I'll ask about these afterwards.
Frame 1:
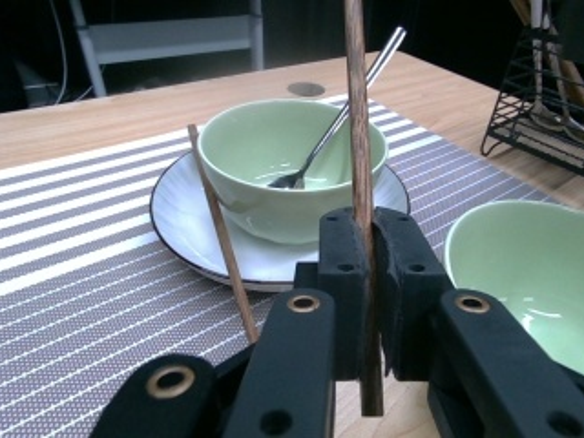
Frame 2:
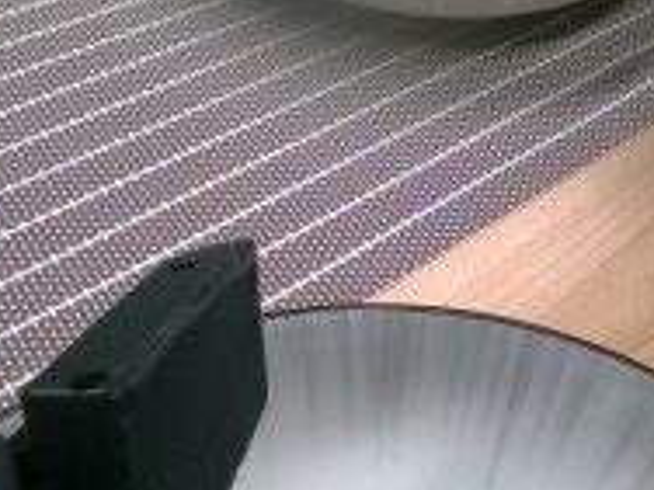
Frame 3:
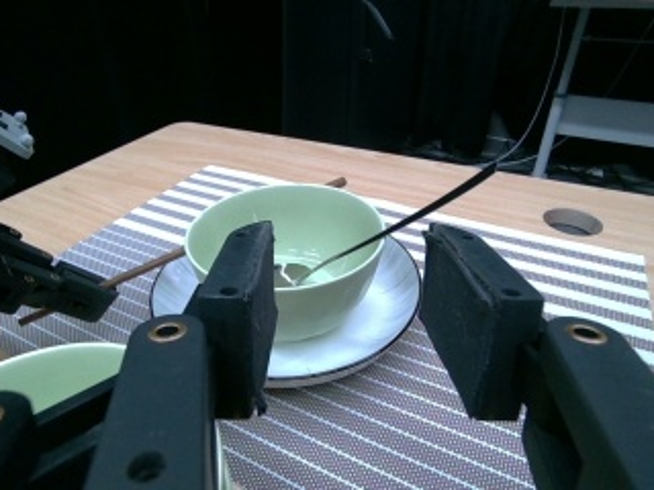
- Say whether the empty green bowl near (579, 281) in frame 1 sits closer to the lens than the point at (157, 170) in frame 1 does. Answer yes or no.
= Yes.
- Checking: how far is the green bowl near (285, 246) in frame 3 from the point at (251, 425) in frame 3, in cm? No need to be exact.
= 13
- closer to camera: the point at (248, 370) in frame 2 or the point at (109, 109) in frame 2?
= point at (248, 370) in frame 2
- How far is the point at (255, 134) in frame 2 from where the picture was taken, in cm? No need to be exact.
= 21
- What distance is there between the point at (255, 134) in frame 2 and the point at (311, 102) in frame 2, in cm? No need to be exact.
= 2
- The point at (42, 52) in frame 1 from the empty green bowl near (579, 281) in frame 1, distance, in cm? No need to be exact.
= 213
